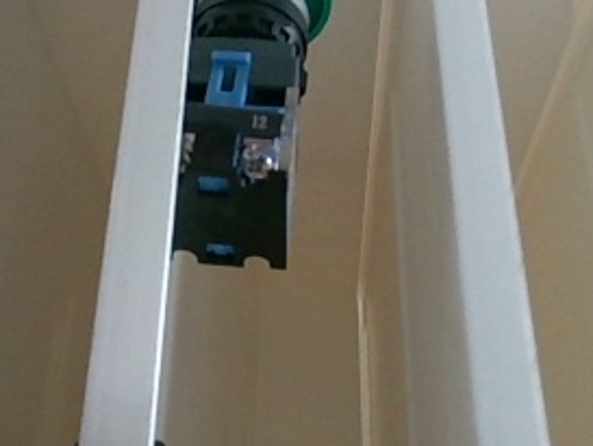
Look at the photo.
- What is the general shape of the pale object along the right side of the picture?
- Long, straight and narrow
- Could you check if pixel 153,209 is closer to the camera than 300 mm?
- Yes
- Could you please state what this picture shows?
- The picture shows a close view of a black and blue electrical switch component between two pale upright bars, against a tan background.
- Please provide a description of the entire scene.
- A black electrical component with blue tabs and a visible metal screw projects from behind a pale upright bar, with part of a rounded green piece at the top edge. Another pale upright bar stands on the right. The background consists of plain tan or brownish surfaces.
